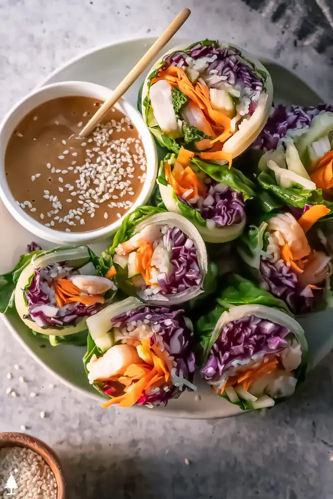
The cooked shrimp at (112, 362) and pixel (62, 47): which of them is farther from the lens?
pixel (62, 47)
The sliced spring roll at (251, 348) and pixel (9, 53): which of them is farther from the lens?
pixel (9, 53)
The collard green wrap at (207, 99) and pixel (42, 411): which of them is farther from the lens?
pixel (42, 411)
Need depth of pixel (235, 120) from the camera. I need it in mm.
around 348 millimeters
